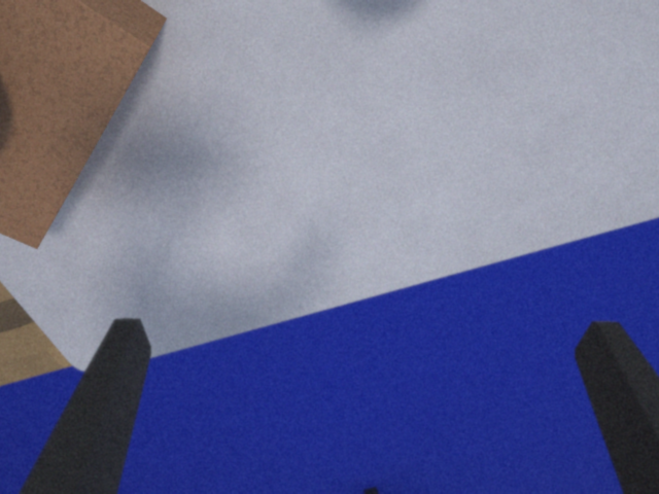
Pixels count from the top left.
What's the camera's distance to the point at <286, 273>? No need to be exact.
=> approx. 37 centimetres
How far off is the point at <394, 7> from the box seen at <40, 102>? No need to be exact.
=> approx. 18 centimetres
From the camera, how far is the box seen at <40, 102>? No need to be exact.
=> approx. 22 centimetres
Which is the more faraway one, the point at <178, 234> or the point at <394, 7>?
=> the point at <178, 234>
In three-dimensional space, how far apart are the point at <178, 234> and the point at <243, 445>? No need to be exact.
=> approx. 148 centimetres
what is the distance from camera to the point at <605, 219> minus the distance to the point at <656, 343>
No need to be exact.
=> approx. -124 centimetres
